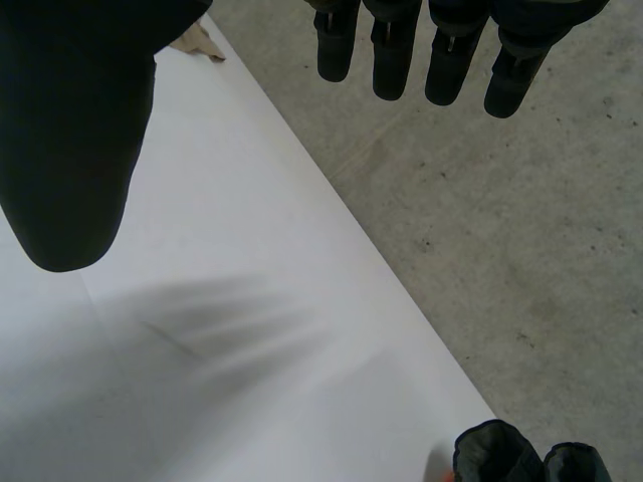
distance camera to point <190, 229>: 0.323 m
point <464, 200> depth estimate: 0.643 m
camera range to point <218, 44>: 0.792 m
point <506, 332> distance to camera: 0.612 m
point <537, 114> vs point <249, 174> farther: point <537, 114>
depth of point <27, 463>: 0.150 m
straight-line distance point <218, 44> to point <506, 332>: 0.751 m
